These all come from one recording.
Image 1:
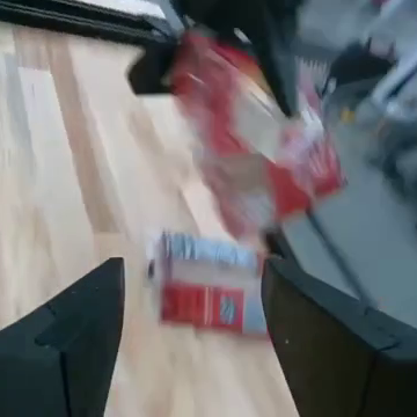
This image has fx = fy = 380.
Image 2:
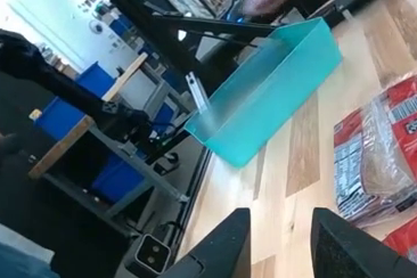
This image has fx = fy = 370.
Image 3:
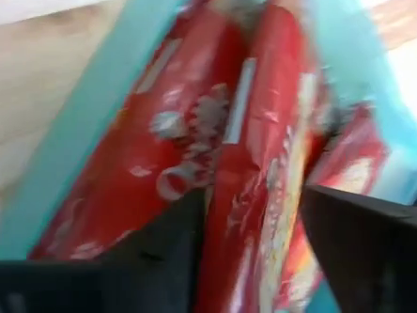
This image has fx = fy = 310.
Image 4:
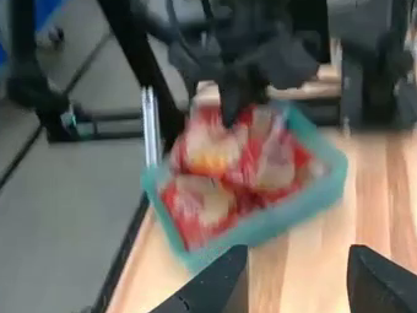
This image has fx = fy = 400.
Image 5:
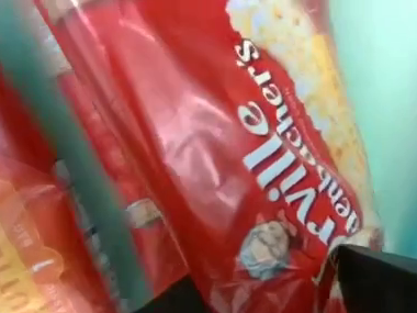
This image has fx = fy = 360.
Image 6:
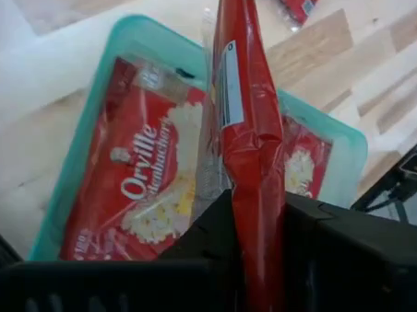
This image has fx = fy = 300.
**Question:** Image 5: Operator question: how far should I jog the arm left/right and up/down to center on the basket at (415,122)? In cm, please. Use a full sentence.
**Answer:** Depth aside, aligning with the basket at (415,122) needs a move of 7.7 centimetres to the right and 3.0 centimetres up.

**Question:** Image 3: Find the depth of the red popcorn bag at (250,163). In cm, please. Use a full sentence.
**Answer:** Measured from the camera, the red popcorn bag at (250,163) is 8.7 centimetres away.

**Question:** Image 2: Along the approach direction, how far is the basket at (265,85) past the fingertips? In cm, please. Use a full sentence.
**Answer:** Moving straight along its axis, the tool tip reaches the level of the basket at (265,85) after 43.2 centimetres.

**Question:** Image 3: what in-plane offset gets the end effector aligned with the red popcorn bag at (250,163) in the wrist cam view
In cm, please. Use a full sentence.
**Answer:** Aiming the tool tip at the red popcorn bag at (250,163) without moving forward requires 0.3 centimetres to the left and 2.1 centimetres up.

